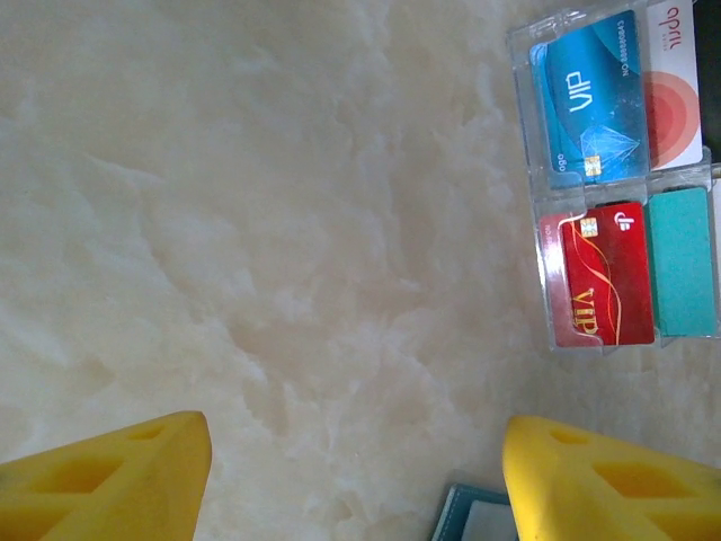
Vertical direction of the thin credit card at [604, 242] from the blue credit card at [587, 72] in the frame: down
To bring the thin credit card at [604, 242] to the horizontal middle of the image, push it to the left.
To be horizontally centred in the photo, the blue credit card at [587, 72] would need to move left.
